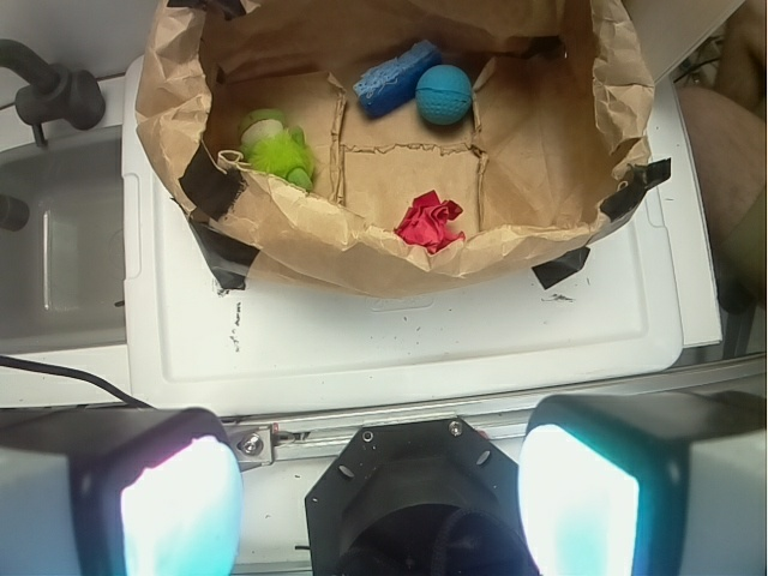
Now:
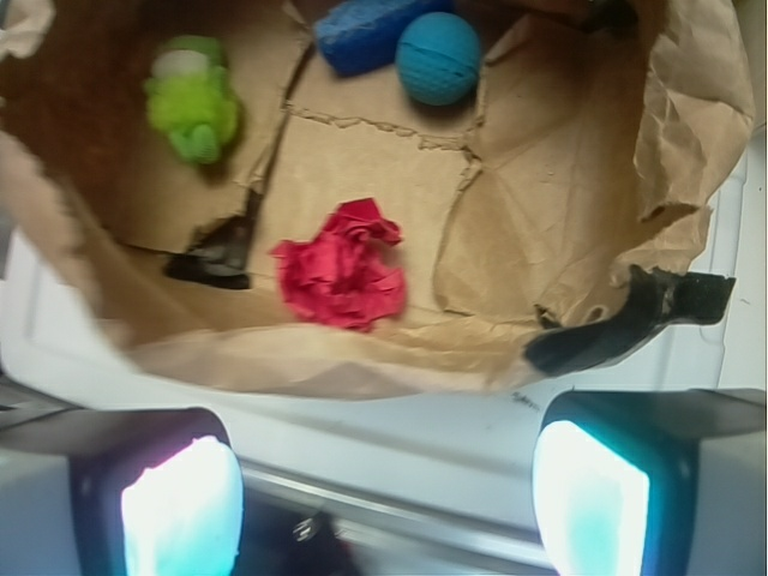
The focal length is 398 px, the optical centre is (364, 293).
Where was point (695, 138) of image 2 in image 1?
[627, 106]
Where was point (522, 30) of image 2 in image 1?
[492, 66]
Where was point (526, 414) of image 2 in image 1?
[566, 306]
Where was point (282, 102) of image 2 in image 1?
[338, 144]
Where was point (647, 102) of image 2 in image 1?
[595, 94]
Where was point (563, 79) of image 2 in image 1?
[520, 91]
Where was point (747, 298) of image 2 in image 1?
[670, 196]
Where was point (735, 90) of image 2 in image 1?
[641, 76]
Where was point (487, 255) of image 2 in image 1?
[509, 211]
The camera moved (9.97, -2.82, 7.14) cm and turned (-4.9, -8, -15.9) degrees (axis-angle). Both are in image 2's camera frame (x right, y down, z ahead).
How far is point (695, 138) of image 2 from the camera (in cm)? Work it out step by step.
In image 1: (627, 106)
Lens distortion: too large to triangulate
Depth ≈ 9.3 cm
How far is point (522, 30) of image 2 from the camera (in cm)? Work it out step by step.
In image 1: (492, 66)
Lens distortion: too large to triangulate
Depth ≈ 17.4 cm
